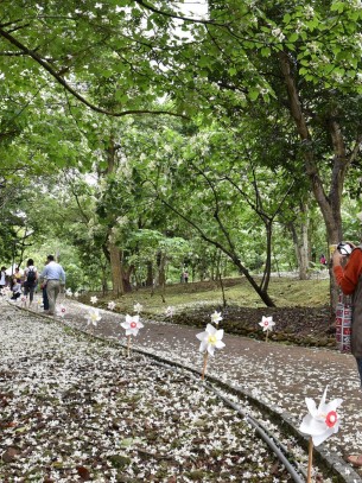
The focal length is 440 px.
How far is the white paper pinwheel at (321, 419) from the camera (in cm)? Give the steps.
Opposite edges: (328, 385), (315, 446)
Actual span ≈ 33.8 cm
Span in pixels = √((328 − 315)² + (446 − 385)²) = 62 px
Distance = focal length × actual span ÷ span in pixels = 440 × 33.8 ÷ 62 = 239.9 cm
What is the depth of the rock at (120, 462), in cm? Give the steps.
Opposite edges: (108, 461), (131, 461)
Actual span ≈ 16.6 cm
Span in pixels = 131 − 108 = 23 px
Distance = focal length × actual span ÷ span in pixels = 440 × 16.6 ÷ 23 = 317.6 cm
